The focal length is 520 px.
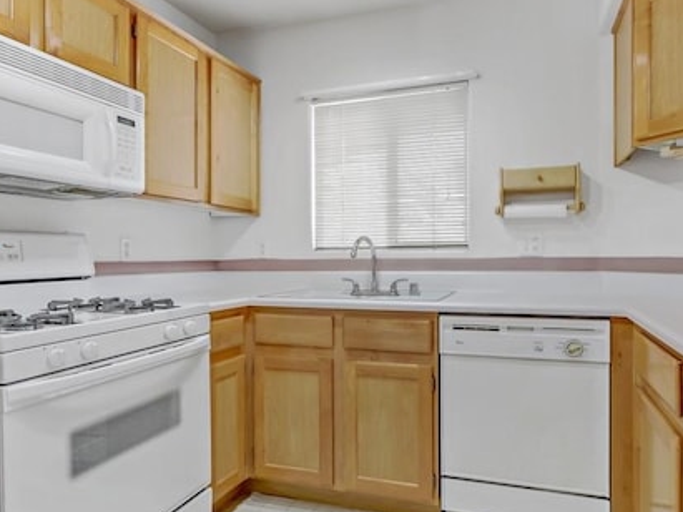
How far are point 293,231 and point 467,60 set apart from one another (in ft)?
4.34

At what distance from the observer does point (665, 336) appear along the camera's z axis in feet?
4.03

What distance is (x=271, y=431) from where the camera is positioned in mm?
2344

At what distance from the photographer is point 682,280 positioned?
79.9 inches

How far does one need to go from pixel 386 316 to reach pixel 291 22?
184 cm

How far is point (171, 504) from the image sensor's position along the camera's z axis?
1.79 meters

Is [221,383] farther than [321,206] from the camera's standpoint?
No

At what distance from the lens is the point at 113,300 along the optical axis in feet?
6.51

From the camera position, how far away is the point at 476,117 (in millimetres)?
2586

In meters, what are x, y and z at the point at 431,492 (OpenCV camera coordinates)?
(0.37, 0.96, 2.05)

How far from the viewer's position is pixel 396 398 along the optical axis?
2.12 m

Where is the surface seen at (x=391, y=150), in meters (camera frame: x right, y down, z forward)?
(0.28, -0.57, 2.79)

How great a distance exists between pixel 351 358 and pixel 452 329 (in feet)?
1.49

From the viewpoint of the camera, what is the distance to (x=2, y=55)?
1.61 metres

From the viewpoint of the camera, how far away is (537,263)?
245 centimetres

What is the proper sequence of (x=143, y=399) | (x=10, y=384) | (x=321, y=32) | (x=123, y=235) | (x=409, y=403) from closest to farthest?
1. (x=10, y=384)
2. (x=143, y=399)
3. (x=409, y=403)
4. (x=123, y=235)
5. (x=321, y=32)

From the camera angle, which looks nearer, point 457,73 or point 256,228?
point 457,73

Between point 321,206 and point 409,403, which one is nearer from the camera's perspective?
point 409,403

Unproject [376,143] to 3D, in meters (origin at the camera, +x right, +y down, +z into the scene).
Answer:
(0.20, -0.61, 2.82)

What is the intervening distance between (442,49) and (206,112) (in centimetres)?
124

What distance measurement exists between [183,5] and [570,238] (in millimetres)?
2347

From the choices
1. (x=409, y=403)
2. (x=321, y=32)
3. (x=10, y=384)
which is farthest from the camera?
(x=321, y=32)

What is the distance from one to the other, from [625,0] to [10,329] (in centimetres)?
242
